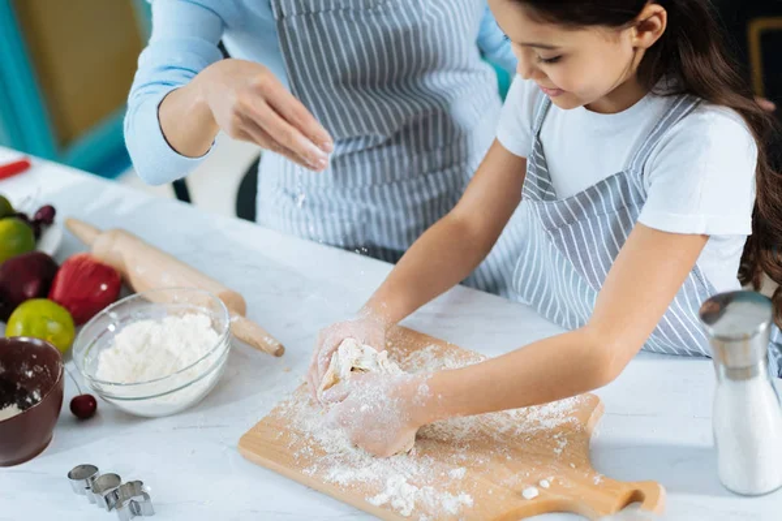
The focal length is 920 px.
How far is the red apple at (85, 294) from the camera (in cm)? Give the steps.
Opposite edges: (72, 318), (120, 273)
Physical span across the view ≈ 9.4 cm
Apparent span = √((120 − 72)² + (318 − 273)²) = 66 px
Distance = focal length × physical span ÷ apparent span = 920 × 9.4 ÷ 66 = 131.0 cm
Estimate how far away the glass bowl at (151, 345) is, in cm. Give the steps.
Opposite edges: (71, 354), (229, 354)
Physical span across the view ≈ 20.1 cm
Apparent span = 229 − 71 = 158 px
Distance = focal length × physical span ÷ apparent span = 920 × 20.1 ÷ 158 = 117.0 cm
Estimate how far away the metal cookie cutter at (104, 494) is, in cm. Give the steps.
Opposite edges: (108, 472), (108, 511)
Physical span across the view ≈ 4.2 cm
Apparent span = 511 − 472 = 39 px
Distance = focal length × physical span ÷ apparent span = 920 × 4.2 ÷ 39 = 99.1 cm
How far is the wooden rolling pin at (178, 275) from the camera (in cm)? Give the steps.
Opposite edges: (65, 225), (282, 344)
Physical span across the view ≈ 35.9 cm
Apparent span = √((282 − 65)² + (344 − 225)²) = 247 px
Distance = focal length × physical span ÷ apparent span = 920 × 35.9 ÷ 247 = 133.7 cm
